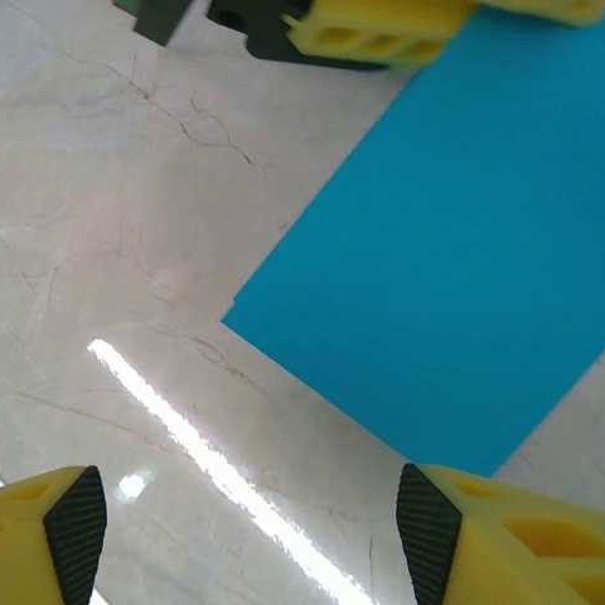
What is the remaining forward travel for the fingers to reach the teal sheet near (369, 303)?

1.5 inches forward.

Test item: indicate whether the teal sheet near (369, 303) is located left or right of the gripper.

right

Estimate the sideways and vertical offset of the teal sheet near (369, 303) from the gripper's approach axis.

1.1 inches right, 0.8 inches up.

